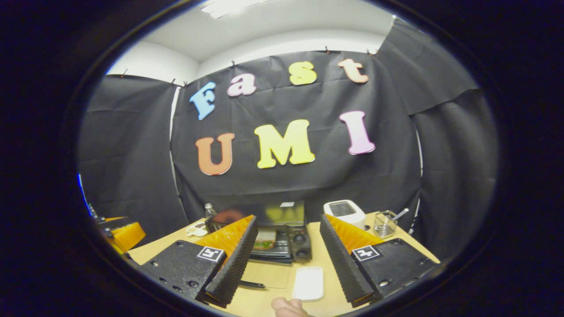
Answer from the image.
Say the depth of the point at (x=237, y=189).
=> Looking through the camera, the point at (x=237, y=189) is about 84.7cm away.
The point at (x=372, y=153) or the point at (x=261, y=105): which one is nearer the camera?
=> Between the point at (x=372, y=153) and the point at (x=261, y=105), the one more in the foreground is the point at (x=372, y=153).
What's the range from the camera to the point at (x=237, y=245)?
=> The camera is separated from the point at (x=237, y=245) by 8.3cm.
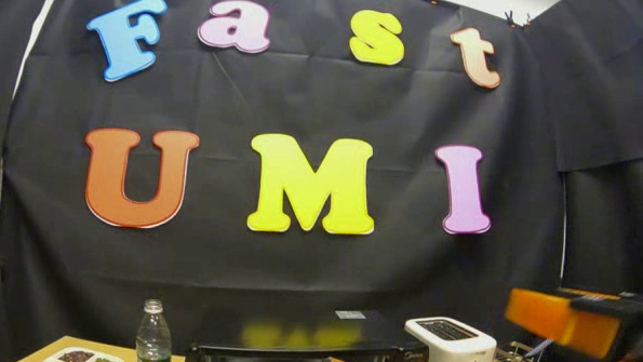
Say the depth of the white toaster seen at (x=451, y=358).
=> Looking through the camera, the white toaster seen at (x=451, y=358) is about 45.2cm away.
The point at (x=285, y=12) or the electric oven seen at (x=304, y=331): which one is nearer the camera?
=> Between the point at (x=285, y=12) and the electric oven seen at (x=304, y=331), the one more in the foreground is the electric oven seen at (x=304, y=331).
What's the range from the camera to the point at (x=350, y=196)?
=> The camera is separated from the point at (x=350, y=196) by 88.2cm.
